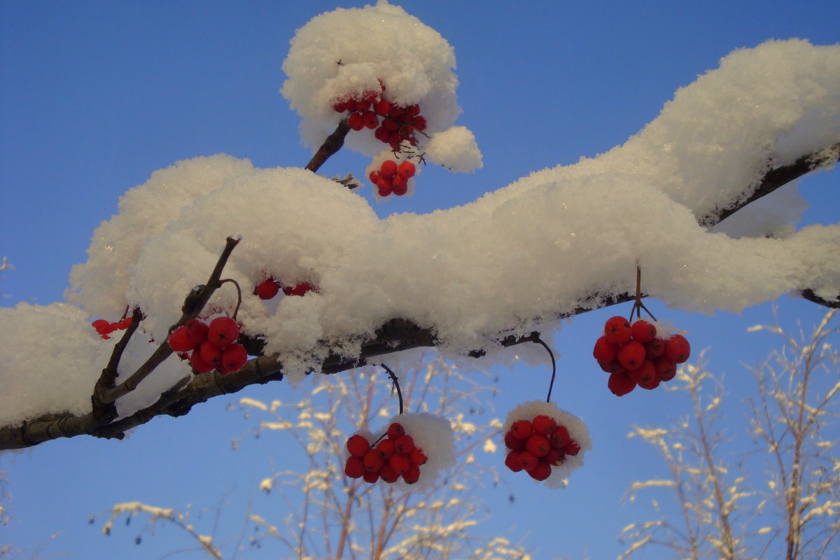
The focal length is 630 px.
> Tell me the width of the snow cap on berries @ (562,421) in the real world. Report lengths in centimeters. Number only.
3.1
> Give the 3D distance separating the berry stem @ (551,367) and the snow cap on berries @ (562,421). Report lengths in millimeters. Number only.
20
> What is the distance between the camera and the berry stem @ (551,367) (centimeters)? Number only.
24.0
